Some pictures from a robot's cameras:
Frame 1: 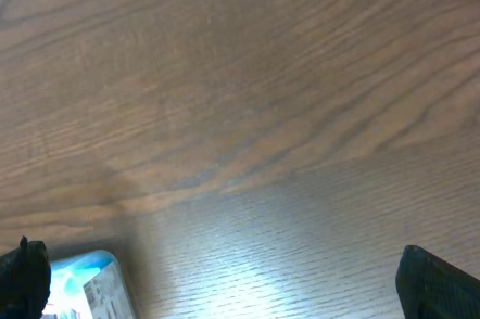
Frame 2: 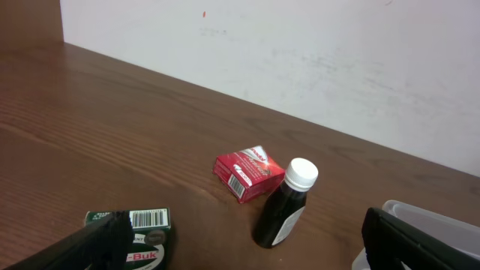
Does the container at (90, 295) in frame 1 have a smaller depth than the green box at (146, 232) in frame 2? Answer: No.
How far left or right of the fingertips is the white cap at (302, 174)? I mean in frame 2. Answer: 6.1 centimeters to the right.
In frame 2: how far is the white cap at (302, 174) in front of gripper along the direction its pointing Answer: 12.9 centimeters.
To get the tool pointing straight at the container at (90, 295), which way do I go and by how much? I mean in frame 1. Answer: 11.8 centimeters to the left, then 18.1 centimeters down.
